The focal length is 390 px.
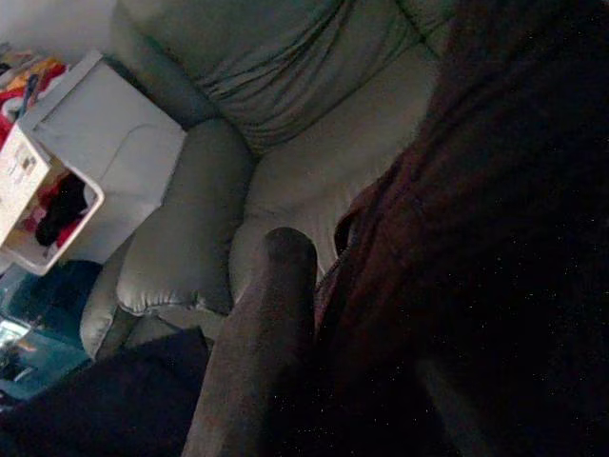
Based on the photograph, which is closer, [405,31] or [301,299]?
[301,299]

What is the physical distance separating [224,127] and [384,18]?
1.543ft

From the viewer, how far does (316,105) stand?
90.2 cm

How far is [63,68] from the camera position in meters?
1.041

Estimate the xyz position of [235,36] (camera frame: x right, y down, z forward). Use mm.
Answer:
(-166, -438, 862)

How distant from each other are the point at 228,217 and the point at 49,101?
0.426 metres

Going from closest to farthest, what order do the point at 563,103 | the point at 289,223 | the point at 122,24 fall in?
the point at 563,103, the point at 289,223, the point at 122,24

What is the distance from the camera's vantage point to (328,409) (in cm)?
6.1

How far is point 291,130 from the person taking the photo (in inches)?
37.02

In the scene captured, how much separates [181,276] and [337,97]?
52.8 cm

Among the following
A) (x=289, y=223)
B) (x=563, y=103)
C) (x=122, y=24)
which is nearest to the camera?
(x=563, y=103)

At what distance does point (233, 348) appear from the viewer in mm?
64

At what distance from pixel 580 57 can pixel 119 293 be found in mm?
858

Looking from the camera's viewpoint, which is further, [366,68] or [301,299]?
[366,68]

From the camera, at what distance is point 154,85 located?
99.5 centimetres

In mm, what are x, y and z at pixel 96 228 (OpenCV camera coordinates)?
(-477, -5, 856)

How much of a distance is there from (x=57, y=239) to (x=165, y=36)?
54.6cm

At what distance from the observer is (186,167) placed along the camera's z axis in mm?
926

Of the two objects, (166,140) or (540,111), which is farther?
(166,140)

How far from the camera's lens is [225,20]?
848 mm

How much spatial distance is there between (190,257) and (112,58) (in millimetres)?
647

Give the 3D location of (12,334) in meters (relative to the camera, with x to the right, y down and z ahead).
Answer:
(-0.678, 0.238, 0.871)

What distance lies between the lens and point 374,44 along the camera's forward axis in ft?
2.786
